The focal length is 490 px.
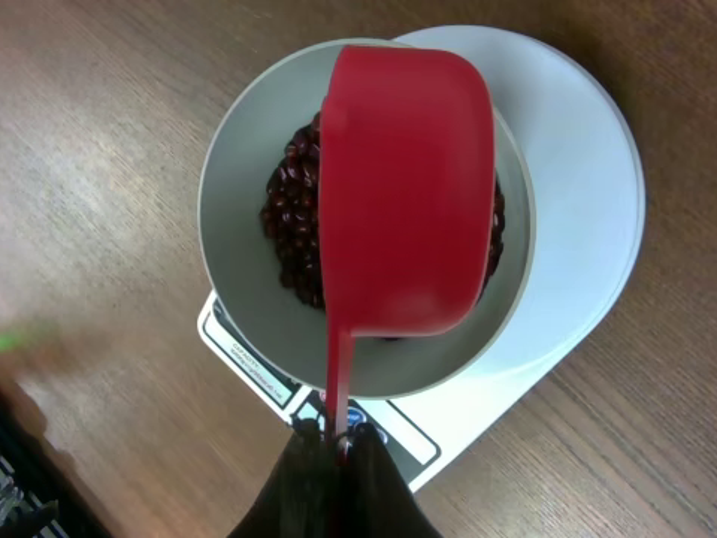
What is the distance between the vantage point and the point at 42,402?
378 millimetres

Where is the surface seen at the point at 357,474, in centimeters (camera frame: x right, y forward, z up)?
(0.0, 7.1, -3.0)

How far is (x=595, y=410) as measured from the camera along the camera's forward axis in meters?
0.225

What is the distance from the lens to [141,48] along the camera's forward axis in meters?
0.283

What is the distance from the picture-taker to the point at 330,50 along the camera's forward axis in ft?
0.508

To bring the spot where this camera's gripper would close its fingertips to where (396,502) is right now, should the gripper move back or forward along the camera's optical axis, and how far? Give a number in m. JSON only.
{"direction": "back", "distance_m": 0.033}

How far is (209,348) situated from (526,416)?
189 millimetres

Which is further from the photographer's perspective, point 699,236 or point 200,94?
point 200,94

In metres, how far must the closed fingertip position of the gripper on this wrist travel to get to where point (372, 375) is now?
0.083

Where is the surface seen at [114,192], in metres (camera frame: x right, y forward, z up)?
(-0.159, 0.310, 0.050)

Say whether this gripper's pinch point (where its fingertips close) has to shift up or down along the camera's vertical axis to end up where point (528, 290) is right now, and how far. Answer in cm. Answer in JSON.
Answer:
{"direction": "up", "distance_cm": 2.6}

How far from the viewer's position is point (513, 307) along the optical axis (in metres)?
0.150

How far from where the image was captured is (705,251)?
0.199 m

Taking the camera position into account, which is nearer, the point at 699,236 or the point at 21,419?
the point at 699,236

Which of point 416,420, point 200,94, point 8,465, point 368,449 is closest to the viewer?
point 368,449

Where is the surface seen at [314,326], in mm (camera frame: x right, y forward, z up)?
(-18, 199, -24)

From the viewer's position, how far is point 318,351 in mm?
186

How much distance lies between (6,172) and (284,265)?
27.2 centimetres

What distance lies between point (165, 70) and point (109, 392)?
0.743 ft

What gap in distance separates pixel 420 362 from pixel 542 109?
101 millimetres

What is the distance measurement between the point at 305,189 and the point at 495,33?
3.63 inches

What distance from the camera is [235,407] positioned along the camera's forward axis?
0.304 meters

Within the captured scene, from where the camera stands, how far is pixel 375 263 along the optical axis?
86 millimetres

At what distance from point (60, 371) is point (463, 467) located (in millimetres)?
304

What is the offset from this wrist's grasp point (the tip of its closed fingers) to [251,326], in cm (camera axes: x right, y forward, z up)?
(-3.8, 9.0, 1.3)

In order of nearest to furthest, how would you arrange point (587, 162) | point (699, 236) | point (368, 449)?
point (368, 449) < point (587, 162) < point (699, 236)

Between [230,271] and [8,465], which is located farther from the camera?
[8,465]
